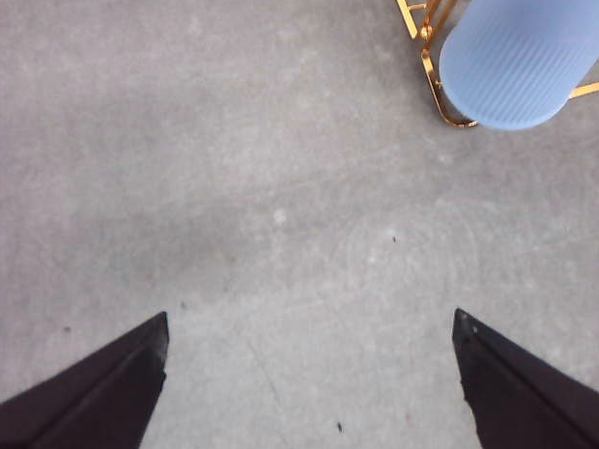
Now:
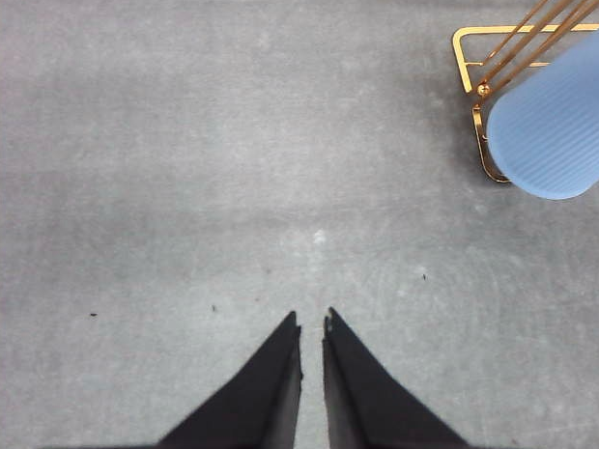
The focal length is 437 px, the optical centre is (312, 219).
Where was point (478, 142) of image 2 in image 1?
[432, 89]
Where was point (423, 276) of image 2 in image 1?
[393, 238]
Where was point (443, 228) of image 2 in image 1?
[408, 185]
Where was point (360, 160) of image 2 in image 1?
[312, 131]
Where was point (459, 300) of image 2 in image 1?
[434, 257]
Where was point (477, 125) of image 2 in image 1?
[429, 70]
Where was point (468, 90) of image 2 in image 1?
[413, 35]
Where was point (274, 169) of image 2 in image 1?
[224, 156]
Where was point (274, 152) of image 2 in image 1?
[222, 138]
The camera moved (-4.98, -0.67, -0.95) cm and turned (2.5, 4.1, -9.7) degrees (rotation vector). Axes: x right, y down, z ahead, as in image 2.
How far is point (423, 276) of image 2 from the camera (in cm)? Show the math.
Same point in image 1: (393, 238)
Lens distortion: small
With the camera's turn undone = (393, 238) rotated by (-2.5, -4.1, 9.7) degrees = (355, 267)
Parallax in x = 355 - 423 = -68 px
Pixels from centre = 355 - 312 = 43 px
Depth = (focal length · move right - pixels from centre · move ahead) / parallax = (437 · (-4.98) - 43 · (-0.95)) / (-68) = (-2176.26 - (-40.85)) / (-68) = -2135.41 / (-68) = 31.4 cm
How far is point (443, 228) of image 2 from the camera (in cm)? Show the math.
Same point in image 1: (408, 185)
Lens distortion: small
With the camera's turn undone = (408, 185) rotated by (-2.5, -4.1, 9.7) degrees = (378, 218)
Parallax in x = 378 - 443 = -65 px
Pixels from centre = 378 - 312 = 66 px
Depth = (focal length · move right - pixels from centre · move ahead) / parallax = (437 · (-4.98) - 66 · (-0.95)) / (-65) = (-2176.26 - (-62.7)) / (-65) = -2113.56 / (-65) = 32.5 cm
